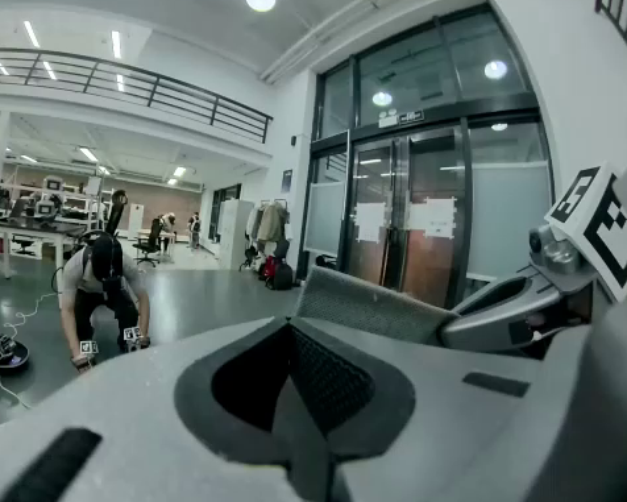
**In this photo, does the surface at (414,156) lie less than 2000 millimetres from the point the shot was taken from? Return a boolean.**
False

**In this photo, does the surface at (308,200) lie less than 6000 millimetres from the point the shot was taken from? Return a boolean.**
True

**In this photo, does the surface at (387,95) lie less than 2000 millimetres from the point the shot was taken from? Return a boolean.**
False

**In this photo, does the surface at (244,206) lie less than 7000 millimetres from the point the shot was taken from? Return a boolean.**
True

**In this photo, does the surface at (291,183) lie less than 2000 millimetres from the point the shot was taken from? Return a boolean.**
False

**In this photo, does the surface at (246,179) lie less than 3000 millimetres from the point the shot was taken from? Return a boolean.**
False

